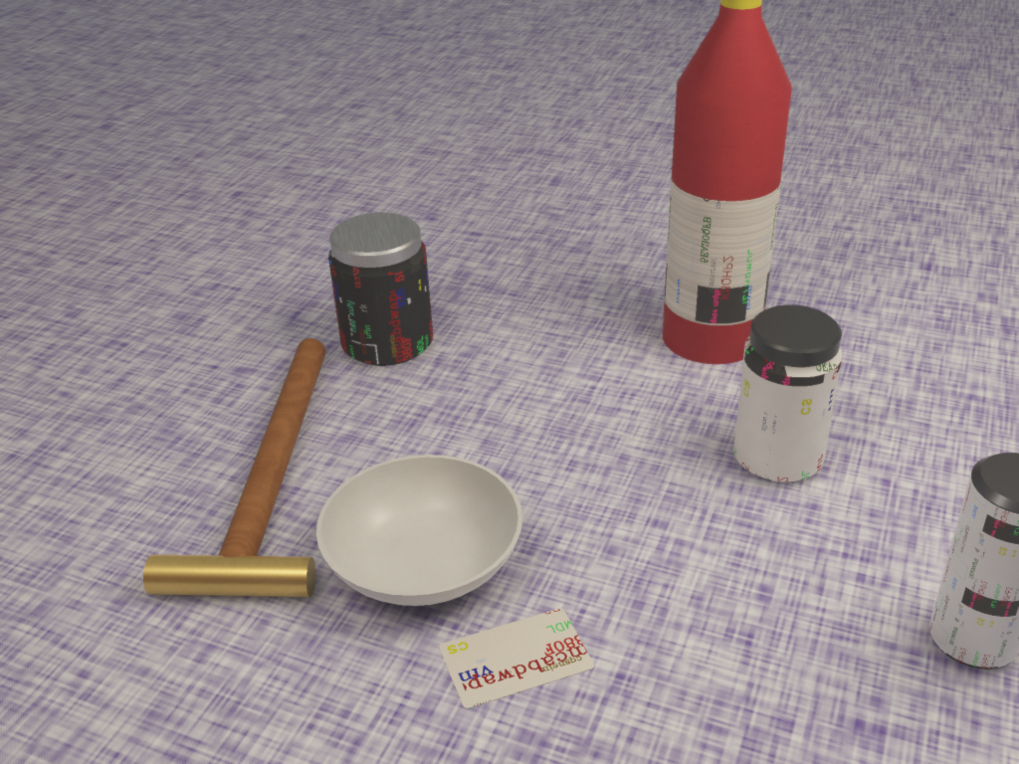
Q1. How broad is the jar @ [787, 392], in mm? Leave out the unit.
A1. 65

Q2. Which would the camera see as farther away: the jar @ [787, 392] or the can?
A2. jar

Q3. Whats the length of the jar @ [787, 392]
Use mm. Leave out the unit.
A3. 130

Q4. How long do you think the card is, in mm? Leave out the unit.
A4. 85

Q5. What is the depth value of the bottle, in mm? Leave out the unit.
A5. 853

